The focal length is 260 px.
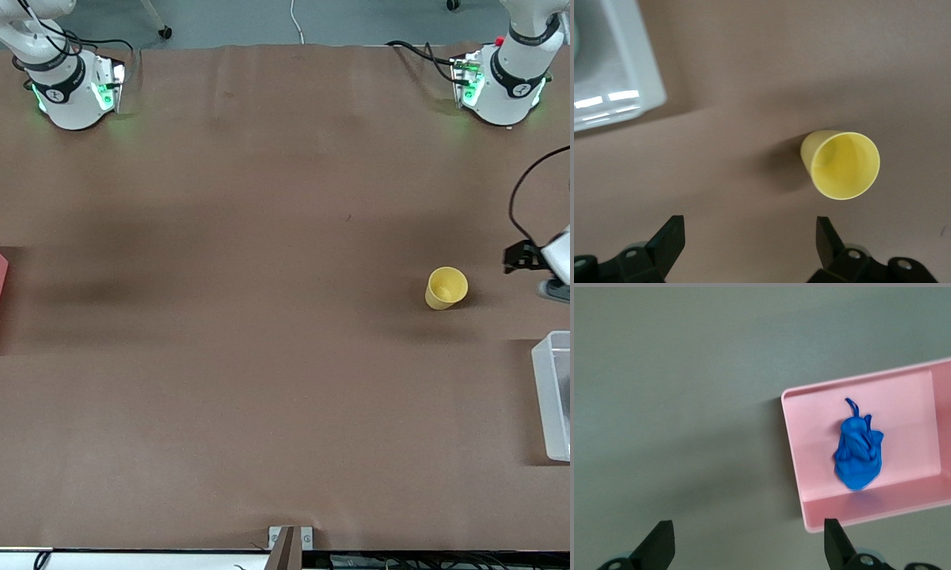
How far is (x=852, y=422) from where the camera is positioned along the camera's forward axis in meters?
0.437

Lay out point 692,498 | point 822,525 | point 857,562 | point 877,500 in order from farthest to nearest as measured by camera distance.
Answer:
point 692,498 > point 877,500 > point 822,525 > point 857,562

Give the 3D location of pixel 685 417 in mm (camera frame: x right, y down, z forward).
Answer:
(-145, -20, 479)

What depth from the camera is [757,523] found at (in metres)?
0.509

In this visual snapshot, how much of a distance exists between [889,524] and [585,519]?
0.613 m

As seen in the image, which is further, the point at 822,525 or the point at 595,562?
the point at 595,562

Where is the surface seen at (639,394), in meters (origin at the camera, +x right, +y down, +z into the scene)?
(-0.227, -0.062, 0.472)

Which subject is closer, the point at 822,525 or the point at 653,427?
the point at 822,525

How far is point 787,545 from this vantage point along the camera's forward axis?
51.7 centimetres

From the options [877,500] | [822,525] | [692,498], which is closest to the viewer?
[822,525]

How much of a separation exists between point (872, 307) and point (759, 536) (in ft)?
1.594

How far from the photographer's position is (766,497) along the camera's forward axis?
0.503 m

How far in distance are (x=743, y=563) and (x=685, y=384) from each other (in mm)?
377

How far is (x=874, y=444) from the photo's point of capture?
442 millimetres

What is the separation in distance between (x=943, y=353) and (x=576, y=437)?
71.0cm

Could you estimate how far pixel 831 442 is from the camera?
0.491m

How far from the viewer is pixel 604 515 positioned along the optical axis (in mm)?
501

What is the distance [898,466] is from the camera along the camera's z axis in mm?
499

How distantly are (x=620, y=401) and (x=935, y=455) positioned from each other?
61.7 cm

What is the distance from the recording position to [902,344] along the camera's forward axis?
0.468 m

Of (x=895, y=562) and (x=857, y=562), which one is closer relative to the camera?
(x=857, y=562)

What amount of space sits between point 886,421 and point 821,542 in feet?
0.904

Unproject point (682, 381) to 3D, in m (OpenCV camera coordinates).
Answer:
(-0.147, -0.087, 0.470)
